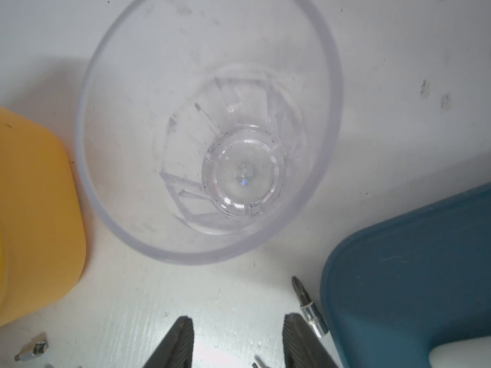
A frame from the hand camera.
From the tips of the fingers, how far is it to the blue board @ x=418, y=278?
From the fingertips, the distance to the blue board @ x=418, y=278 comes to 111 mm.
